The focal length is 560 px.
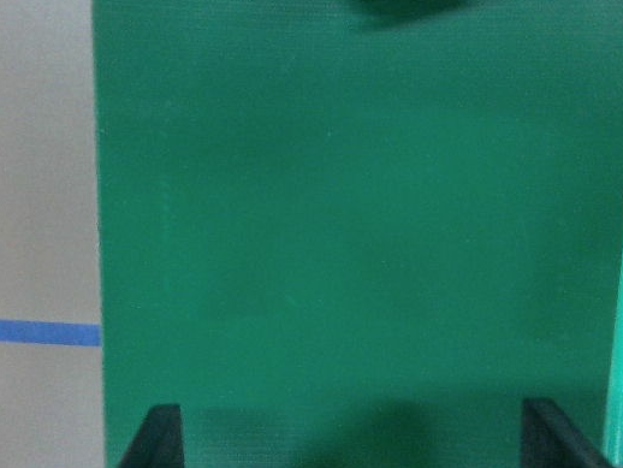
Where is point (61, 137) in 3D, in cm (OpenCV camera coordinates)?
(-10.3, -4.0, 22.8)

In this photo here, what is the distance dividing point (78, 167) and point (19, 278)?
0.183 feet

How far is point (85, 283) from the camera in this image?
0.240 metres

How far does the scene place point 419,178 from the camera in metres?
0.157

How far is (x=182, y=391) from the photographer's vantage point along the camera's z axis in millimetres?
171

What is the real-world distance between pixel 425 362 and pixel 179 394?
74 mm

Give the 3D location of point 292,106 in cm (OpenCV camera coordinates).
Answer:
(-0.5, -3.6, 15.5)

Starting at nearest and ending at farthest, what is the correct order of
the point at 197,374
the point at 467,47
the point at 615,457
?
the point at 467,47
the point at 197,374
the point at 615,457

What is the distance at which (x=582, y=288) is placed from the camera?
16.0 cm

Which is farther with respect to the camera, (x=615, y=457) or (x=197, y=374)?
(x=615, y=457)

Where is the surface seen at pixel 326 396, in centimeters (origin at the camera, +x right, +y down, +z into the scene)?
(0.4, 4.9, 17.0)

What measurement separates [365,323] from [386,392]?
23 millimetres

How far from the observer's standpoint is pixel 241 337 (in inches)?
6.59

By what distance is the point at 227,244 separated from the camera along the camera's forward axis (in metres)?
0.162

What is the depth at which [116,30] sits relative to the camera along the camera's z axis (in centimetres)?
15.2

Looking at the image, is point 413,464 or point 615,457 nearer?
point 413,464

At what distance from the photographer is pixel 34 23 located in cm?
22.0

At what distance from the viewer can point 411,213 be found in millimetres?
159

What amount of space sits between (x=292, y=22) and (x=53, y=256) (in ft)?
0.499

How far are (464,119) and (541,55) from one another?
26 millimetres

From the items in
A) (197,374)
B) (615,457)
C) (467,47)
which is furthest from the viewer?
(615,457)

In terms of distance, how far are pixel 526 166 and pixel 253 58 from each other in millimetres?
81

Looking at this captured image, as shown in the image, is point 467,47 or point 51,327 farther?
point 51,327
